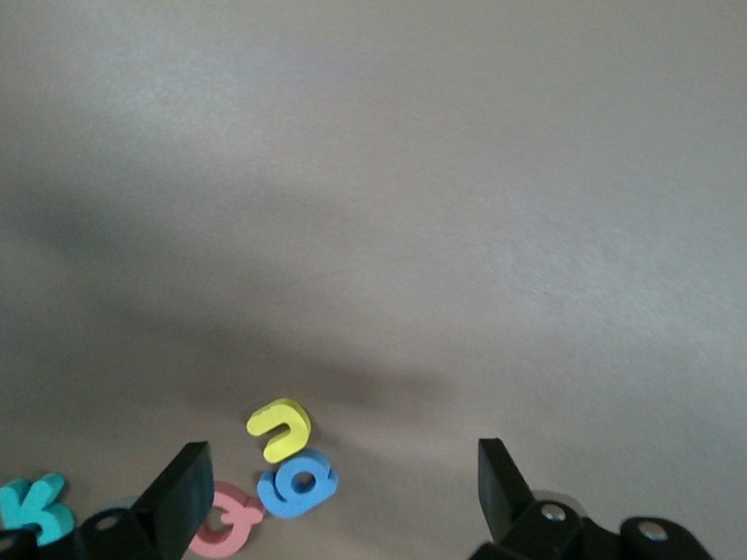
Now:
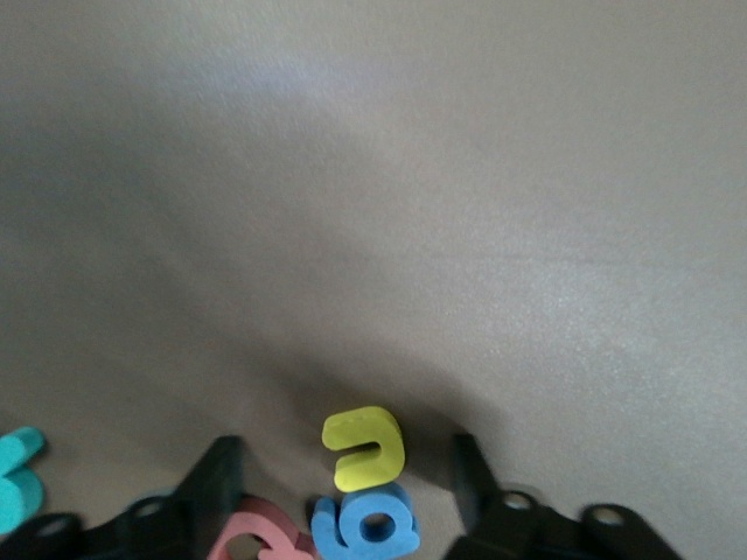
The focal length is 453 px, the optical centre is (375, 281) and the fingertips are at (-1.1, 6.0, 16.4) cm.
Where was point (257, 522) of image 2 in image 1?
[216, 496]
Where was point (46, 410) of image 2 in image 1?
[60, 458]
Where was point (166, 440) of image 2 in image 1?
[147, 458]
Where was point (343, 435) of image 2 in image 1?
[261, 424]
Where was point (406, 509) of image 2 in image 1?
[320, 465]
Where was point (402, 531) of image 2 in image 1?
[321, 481]
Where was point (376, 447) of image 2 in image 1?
[287, 426]
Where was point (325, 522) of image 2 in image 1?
[266, 487]
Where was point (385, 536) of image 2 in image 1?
[310, 487]
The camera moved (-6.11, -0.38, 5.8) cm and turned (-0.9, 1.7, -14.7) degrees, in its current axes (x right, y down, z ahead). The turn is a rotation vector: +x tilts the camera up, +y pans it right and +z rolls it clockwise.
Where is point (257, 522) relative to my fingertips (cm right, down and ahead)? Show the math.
Same point in image 1: (216, 496)
Lens distortion: small
Without the rotation = (216, 496) rotated by (0.9, -1.7, 14.7) degrees = (153, 441)
Shift in x = 153 - 257 = -104 px
Pixels from centre = 153 - 375 = -222 px
Depth = (focal length * move right - pixels from centre * move ahead) / shift = (453 * (-6.11) - (-222) * 5.8) / (-104) = (-2767.83 - (-1287.6)) / (-104) = -1480.23 / (-104) = 14.2 cm
Right of the camera = (x - centre x) * depth / focal length = (257 - 375) * 14.2 / 453 = -3.7 cm
Down from the camera = (y - centre y) * depth / focal length = (522 - 281) * 14.2 / 453 = 7.6 cm
Offset = (right, down, depth) - fingertips = (-3.7, 7.6, 14.2) - (-1.1, 6.0, 16.4) = (-2.6, 1.6, -2.2) cm
Would closing now pinch that exact spot? maybe
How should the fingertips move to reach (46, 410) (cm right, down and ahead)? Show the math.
Same point in image 1: (60, 458)
Lens distortion: small
Without the rotation = (60, 458) rotated by (0.9, -1.7, 14.7) degrees = (7, 365)
Shift in y = 365 - 410 = -45 px
Pixels from centre = 365 - 281 = 84 px
Depth = (focal length * move down - pixels from centre * move ahead) / shift = (453 * (-0.38) - 84 * 5.8) / (-45) = (-172.14 - 487.2) / (-45) = -659.34 / (-45) = 14.7 cm
Right of the camera ~ -10.9 cm
Down from the camera ~ 4.2 cm
Offset = (right, down, depth) - fingertips = (-10.9, 4.2, 14.7) - (-1.1, 6.0, 16.4) = (-9.8, -1.8, -1.7) cm
Would closing now pinch that exact spot? no
